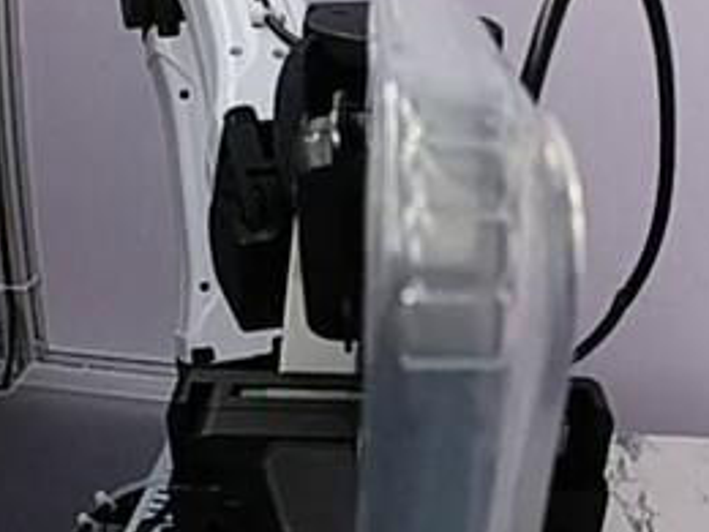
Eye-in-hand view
The 3D distance between point (284, 4) and point (17, 347) comes to five hundred fifteen millimetres.
How much farther point (145, 178) is than point (284, 4) from the camera: three hundred fifty-four millimetres.
The range from the camera to point (631, 88) is six hundred ninety-two millimetres.
